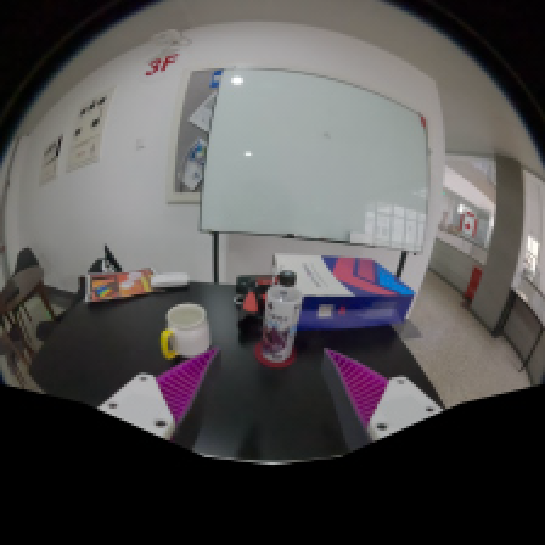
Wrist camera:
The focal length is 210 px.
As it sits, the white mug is 86 mm tall.
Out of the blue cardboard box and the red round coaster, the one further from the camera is the blue cardboard box.
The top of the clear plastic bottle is 191 mm above the table.
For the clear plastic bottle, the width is 57 mm.
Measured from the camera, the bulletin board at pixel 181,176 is 1190 mm away.
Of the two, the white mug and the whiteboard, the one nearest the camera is the white mug.
